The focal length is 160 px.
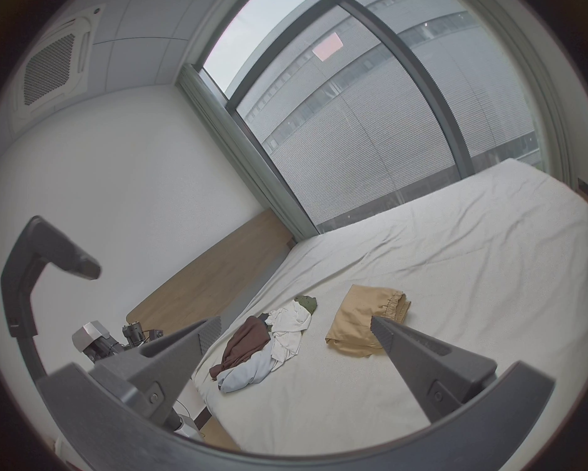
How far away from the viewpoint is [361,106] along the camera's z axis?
3.039 feet

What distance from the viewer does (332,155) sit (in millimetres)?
1223

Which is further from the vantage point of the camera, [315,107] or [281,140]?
[281,140]

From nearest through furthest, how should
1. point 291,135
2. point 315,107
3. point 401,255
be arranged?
point 401,255 < point 315,107 < point 291,135

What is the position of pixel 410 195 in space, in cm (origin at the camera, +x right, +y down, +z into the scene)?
(88.7, -30.5, 105.0)

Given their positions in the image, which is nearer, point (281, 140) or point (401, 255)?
point (401, 255)

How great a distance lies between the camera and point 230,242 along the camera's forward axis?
1233mm

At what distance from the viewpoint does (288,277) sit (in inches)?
43.66

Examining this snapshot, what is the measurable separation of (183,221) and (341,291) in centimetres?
116.4

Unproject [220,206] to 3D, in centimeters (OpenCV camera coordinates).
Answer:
(-64.0, -25.2, 132.7)

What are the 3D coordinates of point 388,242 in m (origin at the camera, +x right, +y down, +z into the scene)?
(0.483, 0.033, 0.757)

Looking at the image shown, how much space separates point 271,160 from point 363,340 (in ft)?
5.219

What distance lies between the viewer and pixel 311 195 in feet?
4.958

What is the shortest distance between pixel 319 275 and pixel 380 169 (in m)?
0.910

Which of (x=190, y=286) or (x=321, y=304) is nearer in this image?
(x=321, y=304)

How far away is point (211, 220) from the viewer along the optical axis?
1.231m

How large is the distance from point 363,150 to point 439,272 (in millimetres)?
1018

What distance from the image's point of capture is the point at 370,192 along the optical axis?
3.980ft

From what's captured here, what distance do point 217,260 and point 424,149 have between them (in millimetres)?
1692

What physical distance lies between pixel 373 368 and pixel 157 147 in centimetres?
189.5

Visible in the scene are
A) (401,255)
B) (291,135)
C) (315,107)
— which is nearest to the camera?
(401,255)

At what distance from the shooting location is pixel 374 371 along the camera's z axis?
313 mm

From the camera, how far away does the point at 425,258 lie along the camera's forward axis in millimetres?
506
